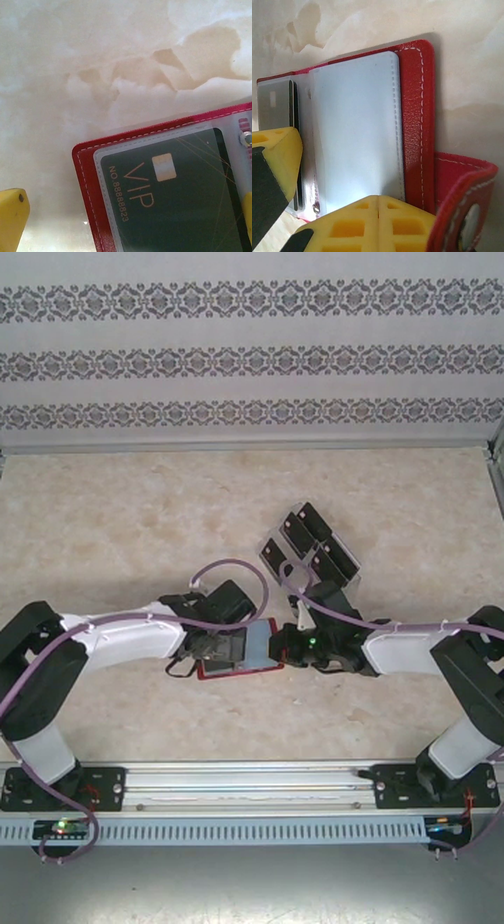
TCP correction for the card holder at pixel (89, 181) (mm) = 20 to the left; 8 up
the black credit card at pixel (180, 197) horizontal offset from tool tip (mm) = 20 to the right
